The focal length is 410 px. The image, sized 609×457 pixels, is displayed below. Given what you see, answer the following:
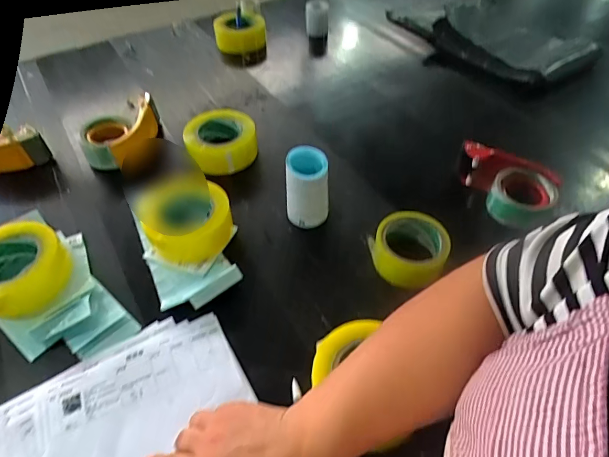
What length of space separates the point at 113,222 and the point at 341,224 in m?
0.363

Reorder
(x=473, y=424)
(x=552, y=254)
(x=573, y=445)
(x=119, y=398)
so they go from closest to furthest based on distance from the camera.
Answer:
(x=573, y=445) → (x=473, y=424) → (x=552, y=254) → (x=119, y=398)

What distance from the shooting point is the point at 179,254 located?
60.8 cm

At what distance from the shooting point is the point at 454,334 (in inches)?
13.04

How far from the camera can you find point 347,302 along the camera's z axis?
0.566m

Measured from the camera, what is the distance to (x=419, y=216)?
1.924 feet

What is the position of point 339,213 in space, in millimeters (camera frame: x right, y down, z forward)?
(56, -24, 659)

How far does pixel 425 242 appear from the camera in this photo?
59.3 centimetres

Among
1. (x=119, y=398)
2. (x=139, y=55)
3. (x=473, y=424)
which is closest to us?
(x=473, y=424)

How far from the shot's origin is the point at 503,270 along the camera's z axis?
0.322 metres

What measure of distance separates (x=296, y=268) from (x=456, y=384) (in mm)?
309

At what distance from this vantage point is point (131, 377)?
1.580ft

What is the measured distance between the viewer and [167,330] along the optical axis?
1.721 feet

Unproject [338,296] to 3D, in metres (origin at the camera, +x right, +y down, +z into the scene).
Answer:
(0.048, 0.094, 0.573)

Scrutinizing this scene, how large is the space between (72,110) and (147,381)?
0.711 metres

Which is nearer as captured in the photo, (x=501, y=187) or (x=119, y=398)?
(x=119, y=398)

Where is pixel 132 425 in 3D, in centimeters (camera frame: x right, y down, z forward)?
(-18.8, 21.4, 44.9)

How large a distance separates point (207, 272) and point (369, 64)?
2.477 feet

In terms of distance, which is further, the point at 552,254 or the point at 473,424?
the point at 552,254

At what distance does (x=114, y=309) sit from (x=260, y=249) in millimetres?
212

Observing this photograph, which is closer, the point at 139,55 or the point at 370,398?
the point at 370,398

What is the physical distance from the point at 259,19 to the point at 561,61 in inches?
29.46

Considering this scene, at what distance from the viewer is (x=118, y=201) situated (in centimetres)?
71.7
